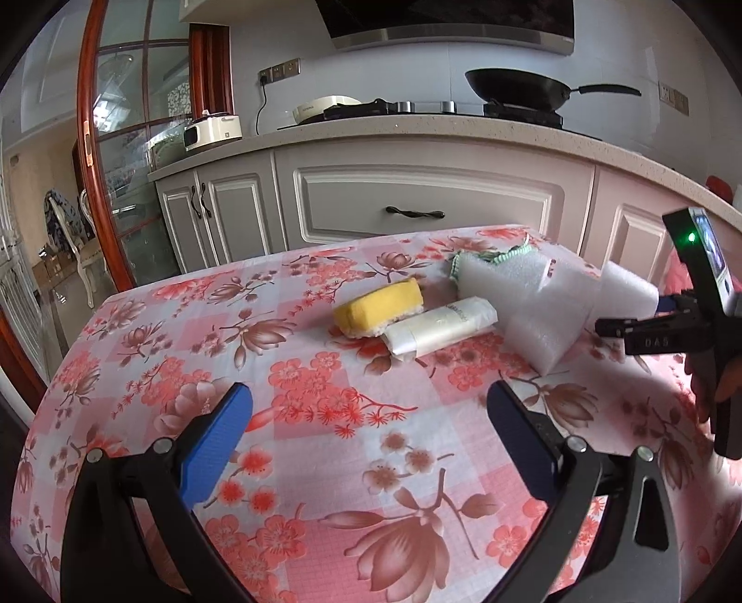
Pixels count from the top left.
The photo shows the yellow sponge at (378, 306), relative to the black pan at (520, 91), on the left.
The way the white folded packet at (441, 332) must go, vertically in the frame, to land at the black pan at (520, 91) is up.
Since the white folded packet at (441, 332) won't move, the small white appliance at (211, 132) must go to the right in the image to meet it.
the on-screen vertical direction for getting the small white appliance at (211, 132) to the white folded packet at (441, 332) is down
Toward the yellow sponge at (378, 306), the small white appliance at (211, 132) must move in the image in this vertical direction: down.
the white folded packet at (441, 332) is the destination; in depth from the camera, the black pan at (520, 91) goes closer
